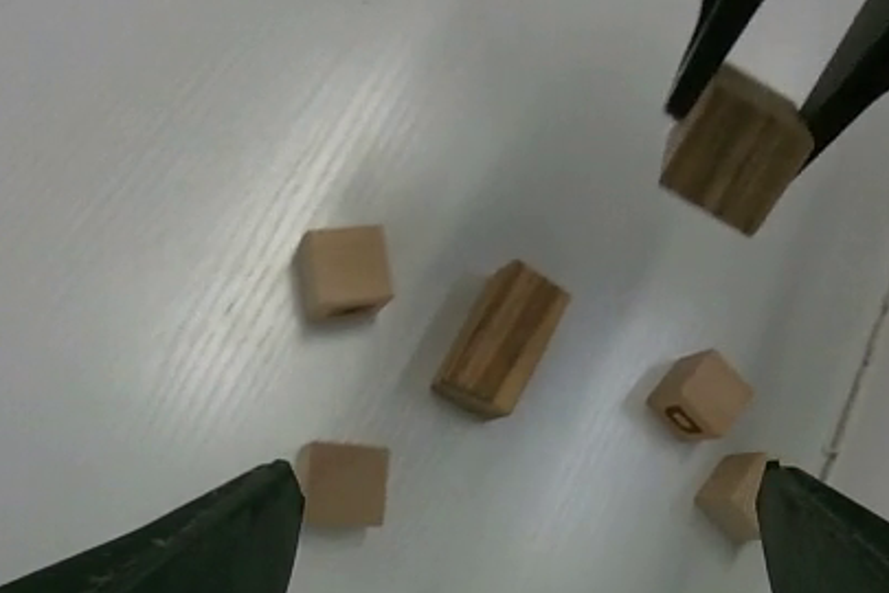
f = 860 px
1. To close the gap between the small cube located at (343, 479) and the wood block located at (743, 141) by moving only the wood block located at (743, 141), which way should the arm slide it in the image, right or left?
Left
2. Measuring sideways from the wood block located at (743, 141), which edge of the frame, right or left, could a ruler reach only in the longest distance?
Left
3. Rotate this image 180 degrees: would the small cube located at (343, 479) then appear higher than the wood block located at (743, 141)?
Yes
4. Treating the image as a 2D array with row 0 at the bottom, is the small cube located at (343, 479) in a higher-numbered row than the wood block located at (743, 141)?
No
